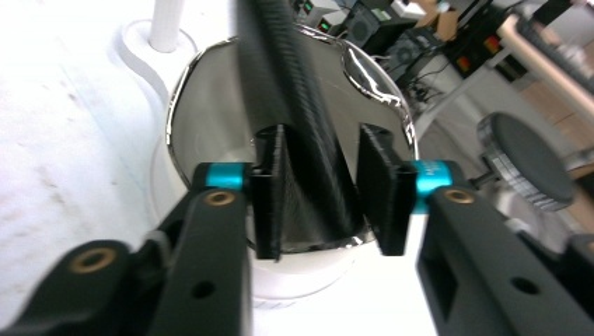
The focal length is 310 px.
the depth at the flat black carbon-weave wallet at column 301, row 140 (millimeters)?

It's 106 mm away.

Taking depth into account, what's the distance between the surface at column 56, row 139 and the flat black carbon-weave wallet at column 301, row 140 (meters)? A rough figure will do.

Roughly 0.17 m in a straight line.

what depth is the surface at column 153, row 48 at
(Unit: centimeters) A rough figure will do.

About 24 cm from the camera.

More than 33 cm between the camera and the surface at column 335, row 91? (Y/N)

N

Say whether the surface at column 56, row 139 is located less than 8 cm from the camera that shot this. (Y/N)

N

